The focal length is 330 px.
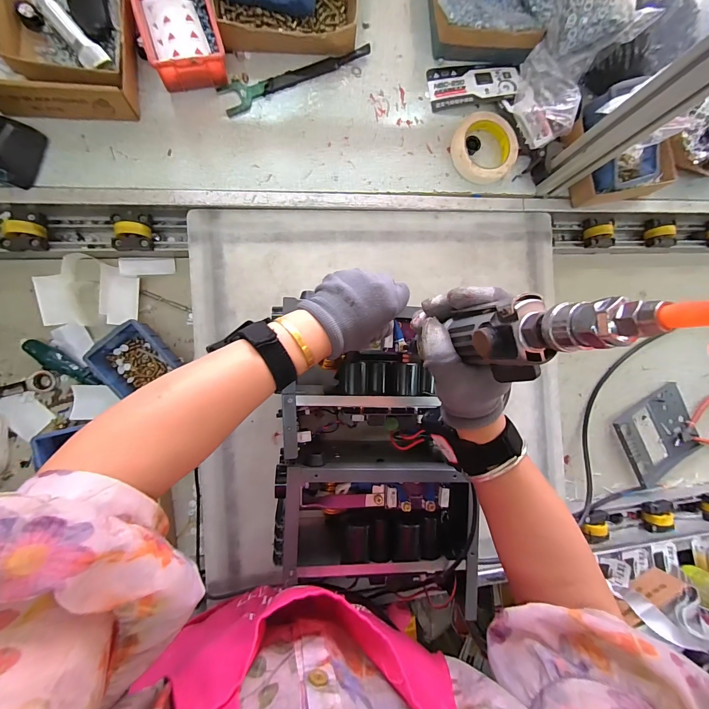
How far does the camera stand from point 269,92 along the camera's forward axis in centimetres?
50.4

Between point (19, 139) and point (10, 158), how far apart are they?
0.027 meters

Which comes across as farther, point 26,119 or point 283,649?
point 26,119

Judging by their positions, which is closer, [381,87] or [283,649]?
[283,649]

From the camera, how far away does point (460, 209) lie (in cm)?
54.4

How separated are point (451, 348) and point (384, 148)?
43.3 cm

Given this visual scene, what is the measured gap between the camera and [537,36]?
0.510 m

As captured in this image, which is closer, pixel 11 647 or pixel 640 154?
pixel 11 647

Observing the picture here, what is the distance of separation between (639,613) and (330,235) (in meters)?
0.776

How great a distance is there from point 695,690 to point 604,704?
54 mm

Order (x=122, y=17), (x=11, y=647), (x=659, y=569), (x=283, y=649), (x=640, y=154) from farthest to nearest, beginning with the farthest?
1. (x=659, y=569)
2. (x=640, y=154)
3. (x=122, y=17)
4. (x=283, y=649)
5. (x=11, y=647)

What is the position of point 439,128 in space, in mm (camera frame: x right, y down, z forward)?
(138, -368, 541)

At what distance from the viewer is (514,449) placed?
0.279 meters

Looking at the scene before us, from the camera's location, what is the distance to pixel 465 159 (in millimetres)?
526

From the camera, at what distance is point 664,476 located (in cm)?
71.2

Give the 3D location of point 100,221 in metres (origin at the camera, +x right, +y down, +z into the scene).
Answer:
(-0.389, -0.204, 0.508)

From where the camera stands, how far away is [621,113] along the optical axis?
1.347ft

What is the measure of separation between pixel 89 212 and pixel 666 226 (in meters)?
1.016

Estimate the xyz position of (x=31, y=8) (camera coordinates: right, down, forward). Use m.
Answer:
(-0.409, -0.438, 0.420)

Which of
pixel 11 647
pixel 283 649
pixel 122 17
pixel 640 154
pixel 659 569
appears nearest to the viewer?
pixel 11 647

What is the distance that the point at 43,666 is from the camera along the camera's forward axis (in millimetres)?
140

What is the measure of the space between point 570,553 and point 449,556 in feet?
0.572

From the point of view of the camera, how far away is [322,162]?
513 mm
